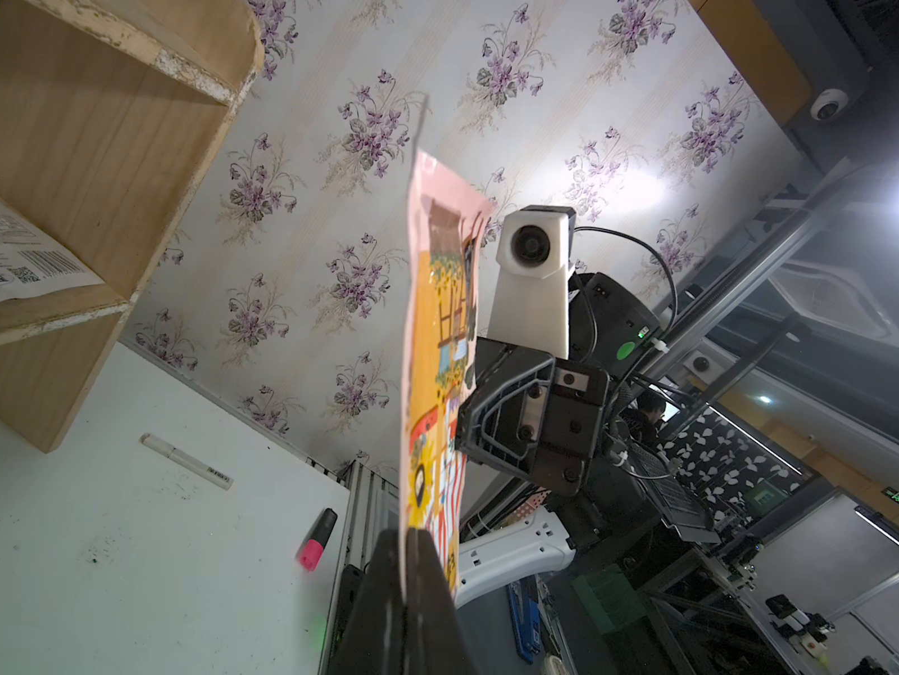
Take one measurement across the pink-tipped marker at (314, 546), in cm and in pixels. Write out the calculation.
True span ≈ 9.7 cm
Edge pixels: (304, 568), (332, 510)
Span in pixels = sqrt((332 - 304)^2 + (568 - 510)^2) = 64 px
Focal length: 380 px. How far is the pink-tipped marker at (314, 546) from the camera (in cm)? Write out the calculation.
Distance from the camera = focal length * true span / span in pixels = 380 * 9.7 / 64 = 57.6 cm
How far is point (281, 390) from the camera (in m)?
0.744
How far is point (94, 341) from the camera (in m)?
0.382
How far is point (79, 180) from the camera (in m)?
0.343
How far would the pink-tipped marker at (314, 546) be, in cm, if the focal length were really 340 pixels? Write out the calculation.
Distance from the camera = focal length * true span / span in pixels = 340 * 9.7 / 64 = 51.5 cm
